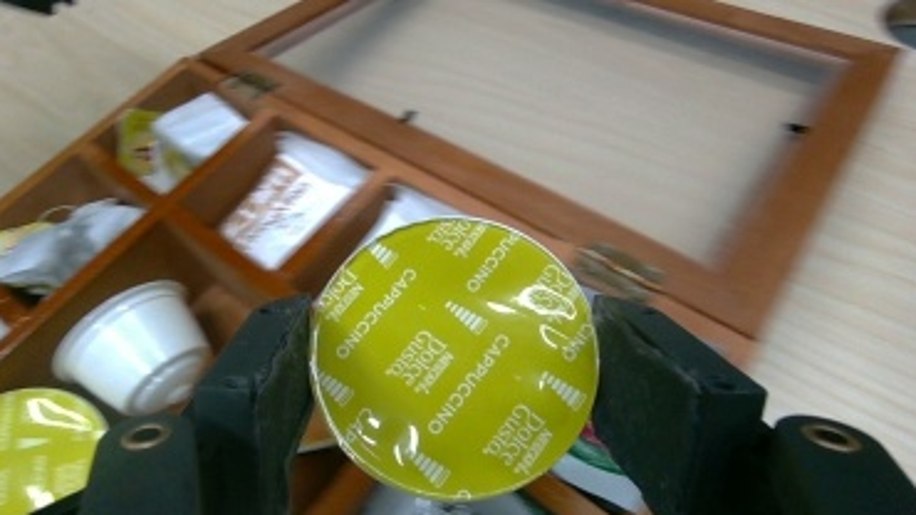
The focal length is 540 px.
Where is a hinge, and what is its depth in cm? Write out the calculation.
Location: (610, 268)
Endpoints: (576, 256), (659, 289)
Size in the image = √((659 − 576)² + (289 − 256)²) = 89 px
Actual size ≈ 2.6 cm
Distance = focal length × actual size / size in the image = 540 × 2.6 / 89 = 15.8 cm
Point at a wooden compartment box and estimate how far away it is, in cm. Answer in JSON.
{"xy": [714, 293], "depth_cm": 15.8}
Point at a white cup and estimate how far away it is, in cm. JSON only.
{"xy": [132, 352], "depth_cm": 18.2}
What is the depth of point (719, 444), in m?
0.07
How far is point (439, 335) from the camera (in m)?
0.09
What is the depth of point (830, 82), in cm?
22.6
